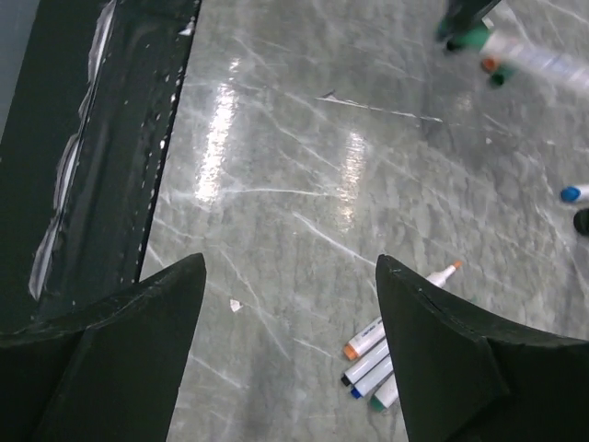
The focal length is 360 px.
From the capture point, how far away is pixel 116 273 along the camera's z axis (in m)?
0.26

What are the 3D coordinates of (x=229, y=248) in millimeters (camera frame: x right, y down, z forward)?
(-54, 22, 272)

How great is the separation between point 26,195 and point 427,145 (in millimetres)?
308

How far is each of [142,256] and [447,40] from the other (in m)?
0.30

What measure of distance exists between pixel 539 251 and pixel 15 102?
0.42 m

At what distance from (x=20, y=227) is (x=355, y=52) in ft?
0.95

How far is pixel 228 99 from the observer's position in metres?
0.29

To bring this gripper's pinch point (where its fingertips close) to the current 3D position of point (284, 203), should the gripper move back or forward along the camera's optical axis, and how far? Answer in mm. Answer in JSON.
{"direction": "forward", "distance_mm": 130}

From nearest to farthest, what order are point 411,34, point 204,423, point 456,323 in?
point 456,323 → point 204,423 → point 411,34

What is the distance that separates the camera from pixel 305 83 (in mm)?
294

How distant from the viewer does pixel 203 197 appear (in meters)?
0.28

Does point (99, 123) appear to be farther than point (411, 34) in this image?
No

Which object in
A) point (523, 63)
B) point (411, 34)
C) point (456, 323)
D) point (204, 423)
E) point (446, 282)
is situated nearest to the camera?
point (456, 323)

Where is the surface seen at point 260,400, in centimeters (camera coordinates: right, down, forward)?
(-2.9, 13.0, 25.9)

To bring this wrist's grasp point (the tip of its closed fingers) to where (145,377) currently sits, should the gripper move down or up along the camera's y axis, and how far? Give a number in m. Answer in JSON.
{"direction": "down", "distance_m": 0.024}

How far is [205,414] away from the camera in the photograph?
255 millimetres

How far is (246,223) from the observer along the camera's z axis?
27.5cm

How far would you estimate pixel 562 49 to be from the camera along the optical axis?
317mm

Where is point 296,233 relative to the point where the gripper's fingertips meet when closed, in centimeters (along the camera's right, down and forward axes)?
(0.2, -0.8, 12.8)

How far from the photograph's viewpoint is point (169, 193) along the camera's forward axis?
10.78 inches

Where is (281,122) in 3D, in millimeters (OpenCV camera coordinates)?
(-16, -77, 288)

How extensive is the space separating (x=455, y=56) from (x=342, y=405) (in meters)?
0.30

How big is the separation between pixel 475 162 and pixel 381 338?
162mm

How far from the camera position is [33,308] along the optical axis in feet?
0.82

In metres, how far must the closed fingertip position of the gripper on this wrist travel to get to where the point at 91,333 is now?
0.09

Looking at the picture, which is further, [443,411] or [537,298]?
[537,298]

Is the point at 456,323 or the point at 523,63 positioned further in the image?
the point at 523,63
